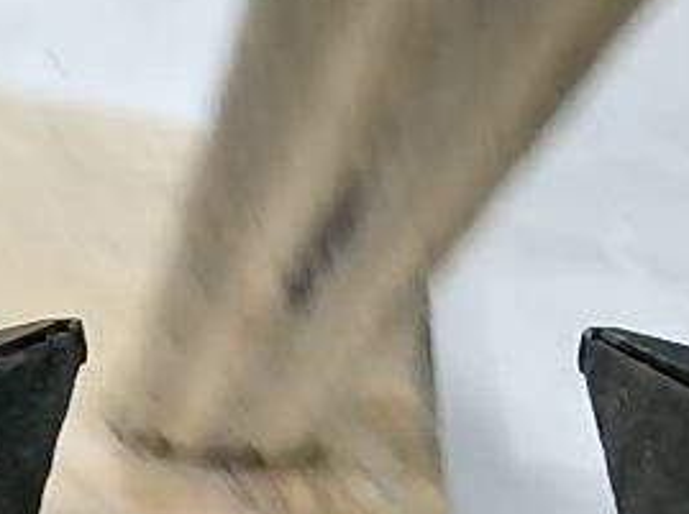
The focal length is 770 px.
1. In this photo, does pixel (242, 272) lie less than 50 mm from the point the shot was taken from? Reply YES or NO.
NO.
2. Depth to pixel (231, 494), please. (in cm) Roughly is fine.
15 cm.
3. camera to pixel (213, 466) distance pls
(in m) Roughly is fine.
Roughly 0.15 m from the viewpoint.
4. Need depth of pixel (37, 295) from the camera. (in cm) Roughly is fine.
Its depth is about 18 cm.
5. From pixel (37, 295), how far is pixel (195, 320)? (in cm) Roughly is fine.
Estimated: 7 cm.
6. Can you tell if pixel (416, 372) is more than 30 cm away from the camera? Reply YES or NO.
NO.
